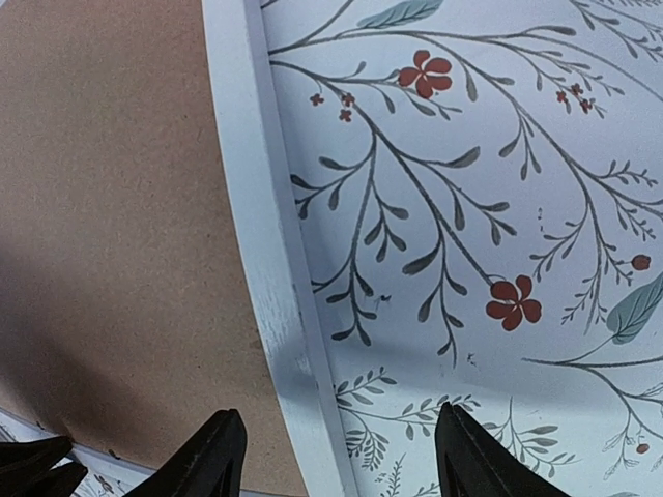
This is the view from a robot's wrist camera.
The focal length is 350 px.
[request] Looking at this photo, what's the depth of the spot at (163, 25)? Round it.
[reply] 11cm
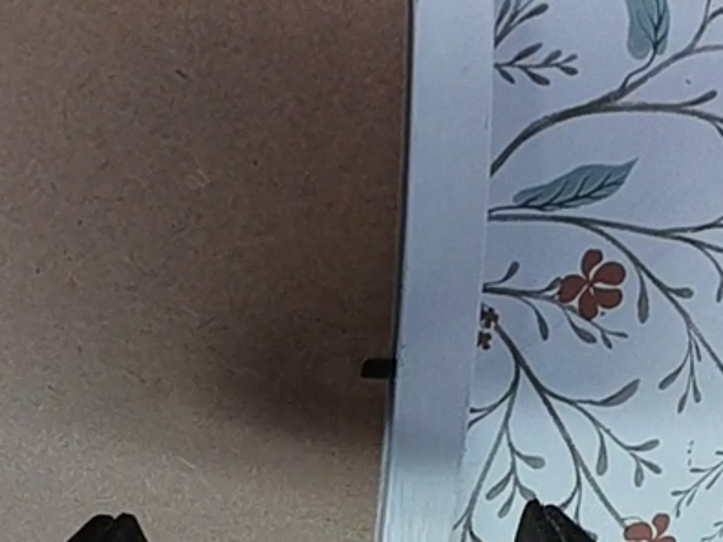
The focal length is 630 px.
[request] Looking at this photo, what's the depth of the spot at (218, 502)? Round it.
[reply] 13cm
